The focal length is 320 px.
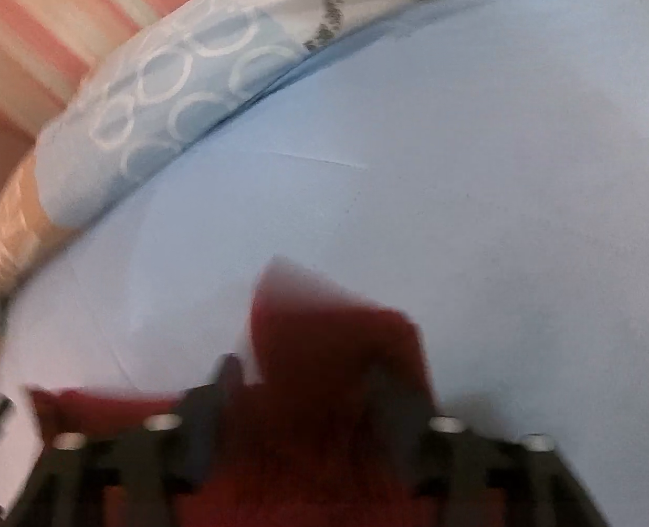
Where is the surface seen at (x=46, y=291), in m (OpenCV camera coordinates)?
(-0.555, 0.047, 0.471)

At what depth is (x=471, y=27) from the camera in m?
0.261

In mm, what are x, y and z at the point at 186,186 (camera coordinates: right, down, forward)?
(-161, -93, 349)

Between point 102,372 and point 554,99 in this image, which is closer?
point 554,99

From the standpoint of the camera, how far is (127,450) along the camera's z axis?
0.059 m

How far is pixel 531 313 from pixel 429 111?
17.5cm

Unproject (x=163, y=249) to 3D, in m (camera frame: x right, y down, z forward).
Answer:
(-0.167, -0.016, 0.308)

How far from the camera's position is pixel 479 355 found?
14.3 cm

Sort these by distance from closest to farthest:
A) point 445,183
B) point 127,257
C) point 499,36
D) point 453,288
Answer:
point 453,288 < point 445,183 < point 499,36 < point 127,257

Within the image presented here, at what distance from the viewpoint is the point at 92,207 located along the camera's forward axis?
1.427 feet

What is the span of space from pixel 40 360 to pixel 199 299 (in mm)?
410

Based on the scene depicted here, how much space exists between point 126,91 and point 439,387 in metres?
0.492

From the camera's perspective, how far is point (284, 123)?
0.315m

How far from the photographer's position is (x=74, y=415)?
0.127 m

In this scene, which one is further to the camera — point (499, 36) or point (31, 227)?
point (31, 227)

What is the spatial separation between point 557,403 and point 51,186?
2.237ft

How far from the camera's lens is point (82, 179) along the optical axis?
395mm

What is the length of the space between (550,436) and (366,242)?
0.509 feet

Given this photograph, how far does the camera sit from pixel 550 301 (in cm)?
13.7

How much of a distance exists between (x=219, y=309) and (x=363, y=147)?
168 millimetres

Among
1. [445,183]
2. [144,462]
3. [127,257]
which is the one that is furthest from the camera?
[127,257]

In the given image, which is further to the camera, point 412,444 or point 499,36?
point 499,36

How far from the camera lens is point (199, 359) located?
21.6cm
